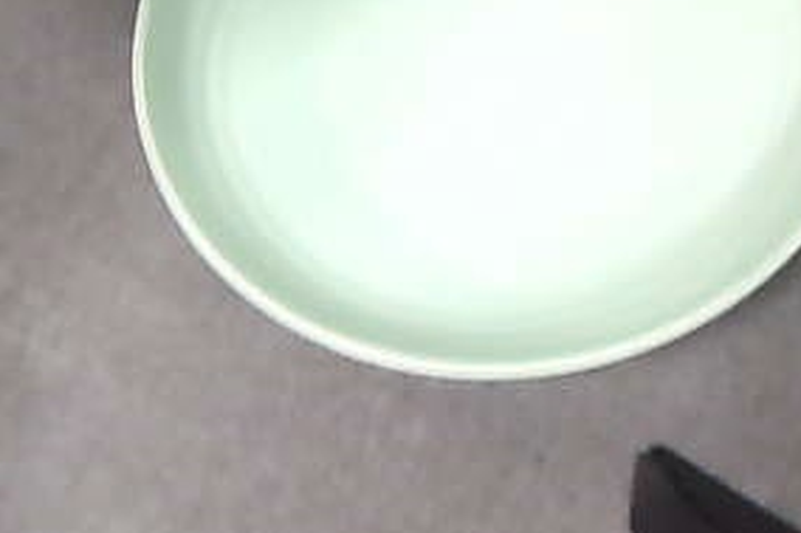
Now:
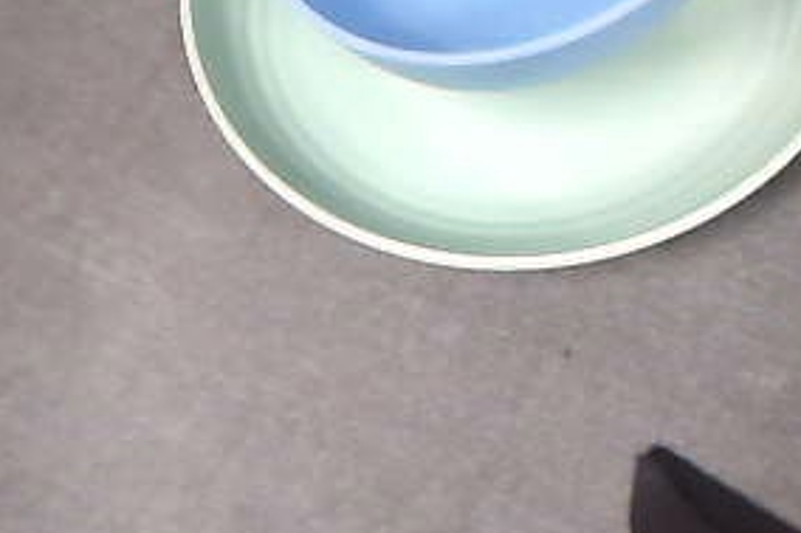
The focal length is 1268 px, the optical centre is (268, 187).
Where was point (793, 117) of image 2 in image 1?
[784, 214]
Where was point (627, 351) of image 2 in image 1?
[603, 459]
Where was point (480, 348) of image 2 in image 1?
[448, 450]
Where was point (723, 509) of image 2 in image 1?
on the gripper
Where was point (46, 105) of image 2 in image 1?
out of view
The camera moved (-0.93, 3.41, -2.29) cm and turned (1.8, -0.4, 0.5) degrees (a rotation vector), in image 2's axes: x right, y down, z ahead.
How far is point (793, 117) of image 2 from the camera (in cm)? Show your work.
Same point in image 1: (784, 214)
Lens distortion: small
Corrected for the turn = (784, 214) rotated by (-1.8, 0.4, -0.5) degrees = (795, 249)
Disparity in y = 249 - 117 = 132 px
Pixels from centre = 249 - 187 = 62 px
Depth = (focal length * move down - pixels from centre * move ahead) / disparity = (1268 * 3.41 - 62 * (-2.29)) / 132 = (4323.88 - (-141.98)) / 132 = 4465.86 / 132 = 33.8 cm
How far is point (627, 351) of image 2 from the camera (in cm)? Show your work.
Same point in image 1: (603, 459)
Lens distortion: small
Corrected for the turn = (603, 459) rotated by (-1.8, 0.4, -0.5) degrees = (618, 499)
Disparity in y = 499 - 351 = 148 px
Pixels from centre = 499 - 187 = 312 px
Depth = (focal length * move down - pixels from centre * move ahead) / disparity = (1268 * 3.41 - 312 * (-2.29)) / 148 = (4323.88 - (-714.48)) / 148 = 5038.36 / 148 = 34.0 cm
